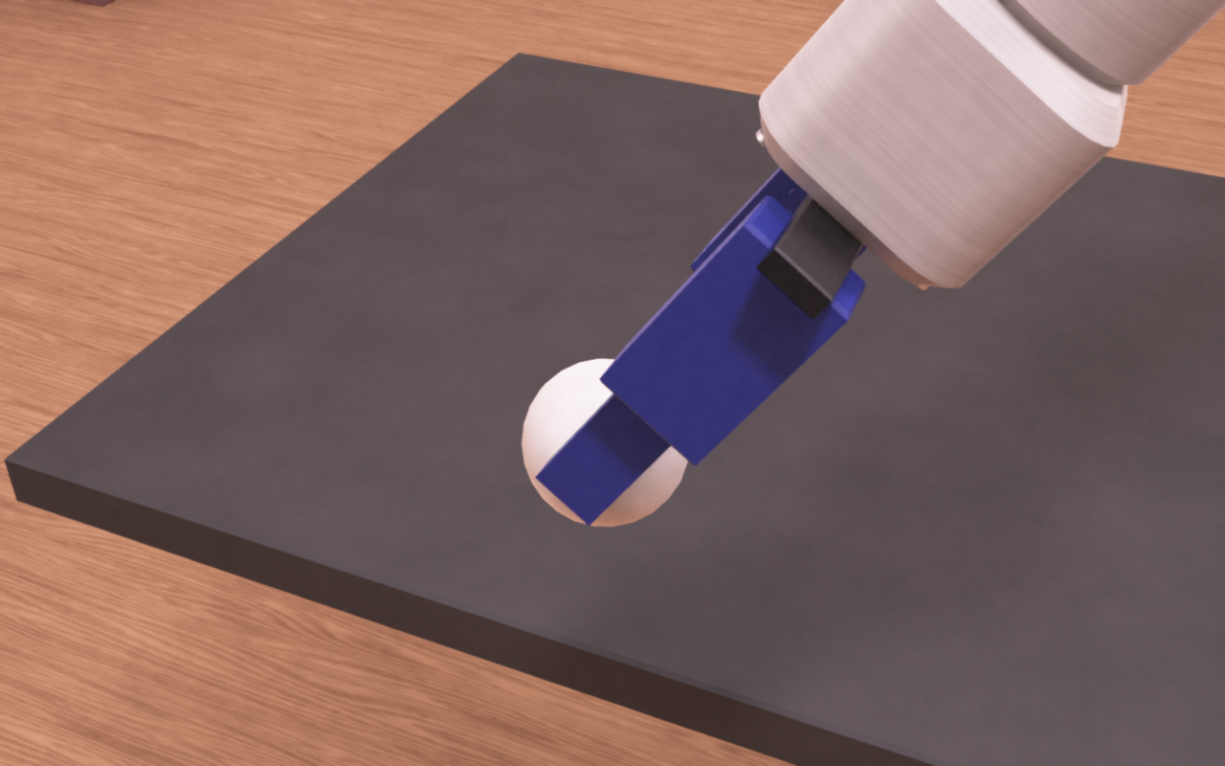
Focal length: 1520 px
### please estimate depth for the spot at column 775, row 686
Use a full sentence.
The distance from the camera to the spot at column 775, row 686 is 61.3 cm.

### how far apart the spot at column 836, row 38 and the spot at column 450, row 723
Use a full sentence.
The straight-line distance between the spot at column 836, row 38 and the spot at column 450, row 723 is 129.7 cm.

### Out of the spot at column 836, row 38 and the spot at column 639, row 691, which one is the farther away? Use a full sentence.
Of the spot at column 836, row 38 and the spot at column 639, row 691, the camera is farther from the spot at column 639, row 691.

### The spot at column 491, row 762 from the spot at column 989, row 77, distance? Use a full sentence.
The 3D distance between the spot at column 491, row 762 and the spot at column 989, row 77 comes to 127.2 cm.

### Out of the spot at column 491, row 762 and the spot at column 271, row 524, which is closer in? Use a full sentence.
The spot at column 491, row 762 and the spot at column 271, row 524 differ in depth, and the closer of them is the spot at column 271, row 524.

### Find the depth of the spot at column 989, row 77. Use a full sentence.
The scene depth at the spot at column 989, row 77 is 26.6 cm.

